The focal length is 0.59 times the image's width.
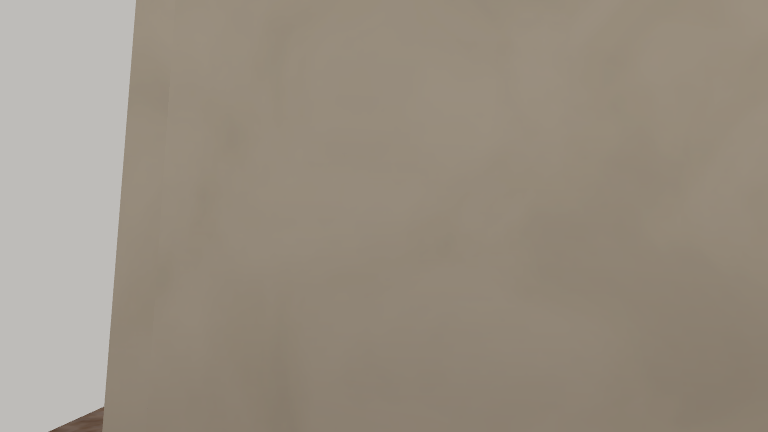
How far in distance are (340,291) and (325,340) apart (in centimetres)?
8.9

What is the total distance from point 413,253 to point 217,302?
36.2 centimetres

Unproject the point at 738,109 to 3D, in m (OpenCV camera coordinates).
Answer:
(0.617, -0.185, 0.795)

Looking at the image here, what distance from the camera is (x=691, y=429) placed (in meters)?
0.744

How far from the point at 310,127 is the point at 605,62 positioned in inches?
21.46

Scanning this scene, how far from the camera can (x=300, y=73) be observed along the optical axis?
856mm

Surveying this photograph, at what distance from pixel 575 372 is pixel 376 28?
0.705 meters

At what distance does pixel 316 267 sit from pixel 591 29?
0.657 meters

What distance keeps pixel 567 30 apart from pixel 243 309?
0.772 metres

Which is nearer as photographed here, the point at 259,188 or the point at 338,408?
the point at 338,408

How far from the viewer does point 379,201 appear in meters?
0.820

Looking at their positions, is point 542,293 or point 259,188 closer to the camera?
point 542,293

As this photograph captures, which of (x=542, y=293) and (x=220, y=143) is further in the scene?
(x=220, y=143)

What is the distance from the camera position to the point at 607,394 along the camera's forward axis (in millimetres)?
759

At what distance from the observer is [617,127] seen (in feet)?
2.643

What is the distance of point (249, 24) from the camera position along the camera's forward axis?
87.4 cm

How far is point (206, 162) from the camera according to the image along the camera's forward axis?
84.9cm

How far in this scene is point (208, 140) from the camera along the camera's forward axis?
0.854 meters

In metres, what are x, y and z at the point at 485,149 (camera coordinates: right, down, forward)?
(0.181, -0.119, 0.817)

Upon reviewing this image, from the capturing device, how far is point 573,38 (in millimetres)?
828

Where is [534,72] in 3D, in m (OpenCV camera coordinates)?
(0.272, -0.259, 0.826)
